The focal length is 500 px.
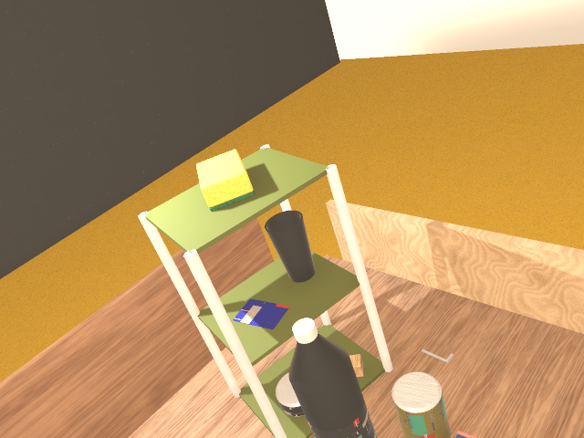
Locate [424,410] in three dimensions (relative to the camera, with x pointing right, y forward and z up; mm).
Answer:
(192, 717, -276)

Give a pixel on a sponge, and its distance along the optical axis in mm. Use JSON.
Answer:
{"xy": [224, 180], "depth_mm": 696}

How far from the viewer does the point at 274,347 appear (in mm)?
755

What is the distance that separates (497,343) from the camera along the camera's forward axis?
0.908m

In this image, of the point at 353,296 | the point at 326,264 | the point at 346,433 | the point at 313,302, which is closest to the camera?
the point at 346,433

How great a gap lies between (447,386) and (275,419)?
1.012 feet

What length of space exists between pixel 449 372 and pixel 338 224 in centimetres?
50.9

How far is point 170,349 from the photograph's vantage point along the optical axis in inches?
52.74

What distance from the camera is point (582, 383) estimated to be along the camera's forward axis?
2.608 ft

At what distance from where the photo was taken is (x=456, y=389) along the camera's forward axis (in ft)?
2.801

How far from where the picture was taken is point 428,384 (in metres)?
0.748

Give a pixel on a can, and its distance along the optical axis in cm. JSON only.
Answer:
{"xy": [421, 406], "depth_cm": 72.0}

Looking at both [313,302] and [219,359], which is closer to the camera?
[313,302]

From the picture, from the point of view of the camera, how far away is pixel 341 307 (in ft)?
3.656

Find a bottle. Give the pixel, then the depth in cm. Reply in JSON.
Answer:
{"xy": [328, 386], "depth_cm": 63.8}

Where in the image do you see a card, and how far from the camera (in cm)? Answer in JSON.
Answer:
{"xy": [261, 314], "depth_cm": 82.5}

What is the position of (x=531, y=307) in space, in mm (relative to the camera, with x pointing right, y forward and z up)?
(484, 1002, -180)

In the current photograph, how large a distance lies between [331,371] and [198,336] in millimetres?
831

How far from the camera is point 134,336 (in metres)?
1.257

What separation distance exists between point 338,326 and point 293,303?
27.5 cm

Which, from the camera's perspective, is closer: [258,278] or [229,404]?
[258,278]
